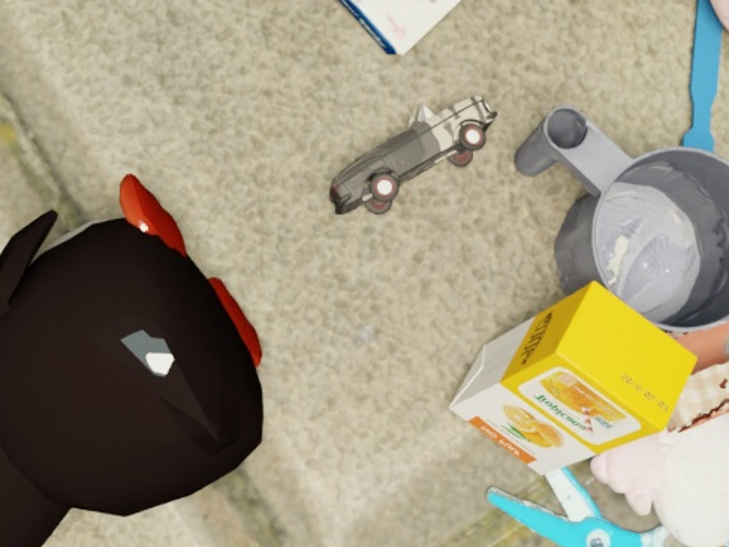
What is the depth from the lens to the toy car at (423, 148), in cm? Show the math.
Edges: (332, 205), (496, 111)
True size across the view ≈ 9.5 cm
Size in the image = √((496 − 332)² + (205 − 111)²) = 189 px
Focal length ≈ 1370 px
Distance = focal length × true size / size in the image = 1370 × 9.5 / 189 = 68.9 cm
